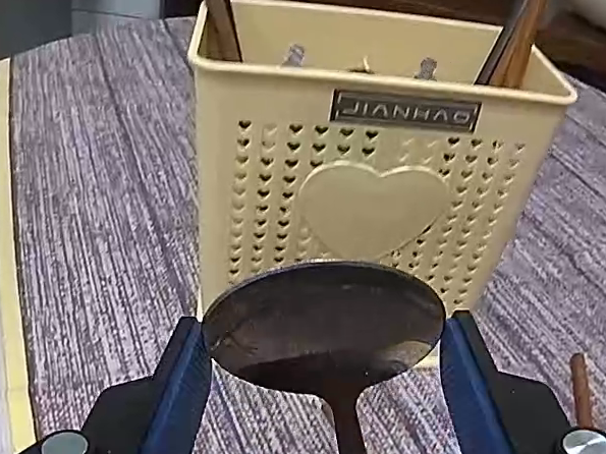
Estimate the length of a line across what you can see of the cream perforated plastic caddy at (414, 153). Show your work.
Actual size ≈ 13.0 cm
Endpoints: (194, 151), (545, 155)
Size in pixels = sqrt((545 - 194)^2 + (155 - 151)^2) = 351 px
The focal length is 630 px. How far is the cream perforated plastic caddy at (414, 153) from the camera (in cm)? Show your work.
Depth = focal length * actual size / size in pixels = 630 * 13.0 / 351 = 23.3 cm
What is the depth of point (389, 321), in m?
0.11
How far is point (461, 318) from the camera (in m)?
0.11
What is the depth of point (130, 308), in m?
0.30
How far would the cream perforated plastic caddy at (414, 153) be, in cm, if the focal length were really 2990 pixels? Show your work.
Depth = focal length * actual size / size in pixels = 2990 * 13.0 / 351 = 110.7 cm
